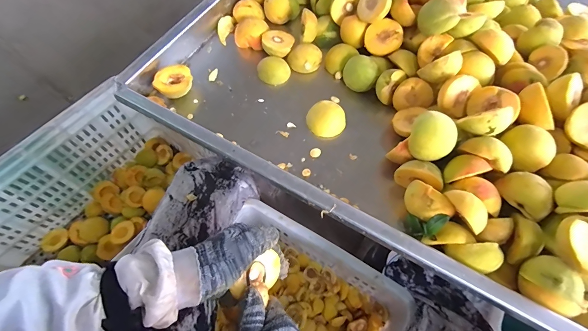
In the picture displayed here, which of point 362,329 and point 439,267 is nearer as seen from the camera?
point 439,267

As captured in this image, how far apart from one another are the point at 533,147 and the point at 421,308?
272mm

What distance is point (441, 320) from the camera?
41.9 cm

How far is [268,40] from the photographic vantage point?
0.55 meters

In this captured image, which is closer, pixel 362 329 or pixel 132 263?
pixel 132 263

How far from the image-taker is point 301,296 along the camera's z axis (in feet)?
1.92

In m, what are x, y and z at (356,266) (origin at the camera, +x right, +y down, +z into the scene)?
(0.106, 0.171, 0.528)

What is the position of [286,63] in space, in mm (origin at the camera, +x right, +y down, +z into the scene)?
(-12, -181, 553)

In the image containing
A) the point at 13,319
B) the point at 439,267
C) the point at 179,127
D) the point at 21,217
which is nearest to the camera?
the point at 13,319

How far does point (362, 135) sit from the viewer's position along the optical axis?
19.57 inches

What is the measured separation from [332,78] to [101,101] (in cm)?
53.7

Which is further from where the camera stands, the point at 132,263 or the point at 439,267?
the point at 439,267

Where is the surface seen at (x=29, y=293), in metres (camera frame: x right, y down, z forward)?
(-0.219, 0.106, 0.258)

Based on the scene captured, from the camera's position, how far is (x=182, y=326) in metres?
0.42

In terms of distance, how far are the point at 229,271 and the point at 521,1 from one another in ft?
2.25

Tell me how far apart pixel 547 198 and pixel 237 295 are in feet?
1.22

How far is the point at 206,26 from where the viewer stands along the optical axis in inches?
23.27

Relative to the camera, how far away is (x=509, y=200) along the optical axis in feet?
1.24

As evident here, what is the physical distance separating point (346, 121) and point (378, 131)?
0.06 m

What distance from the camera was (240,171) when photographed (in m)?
0.58

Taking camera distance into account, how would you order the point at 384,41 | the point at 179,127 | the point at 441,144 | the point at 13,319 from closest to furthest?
the point at 13,319 → the point at 441,144 → the point at 179,127 → the point at 384,41

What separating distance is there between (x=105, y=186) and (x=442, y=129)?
2.702ft

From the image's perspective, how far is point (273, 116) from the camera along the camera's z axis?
0.51 meters
